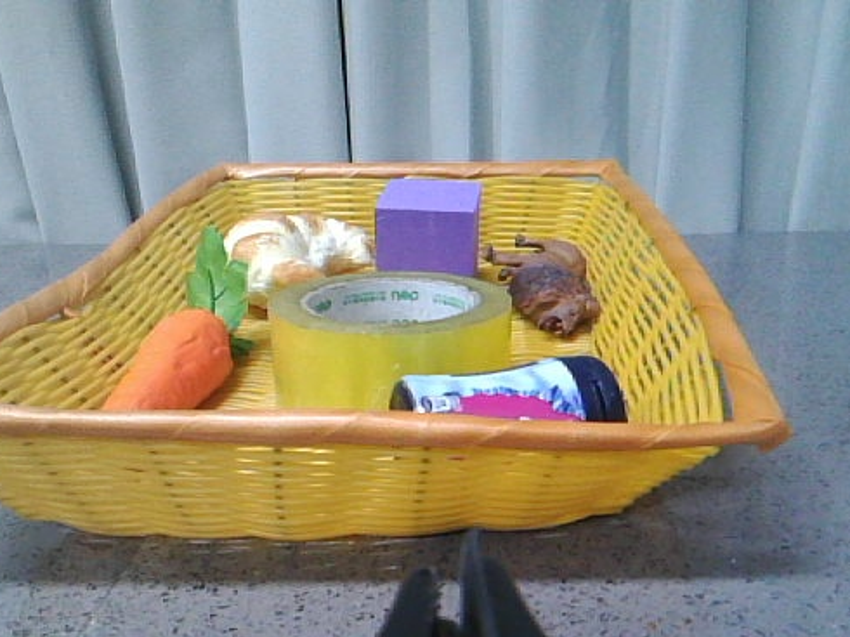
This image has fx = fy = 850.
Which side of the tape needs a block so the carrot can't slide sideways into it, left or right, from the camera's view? left
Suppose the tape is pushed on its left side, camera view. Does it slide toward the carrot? no
